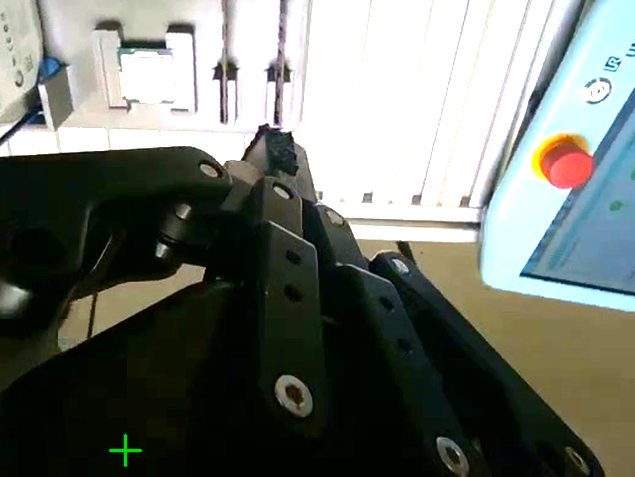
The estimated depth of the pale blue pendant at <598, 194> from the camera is 351 mm.
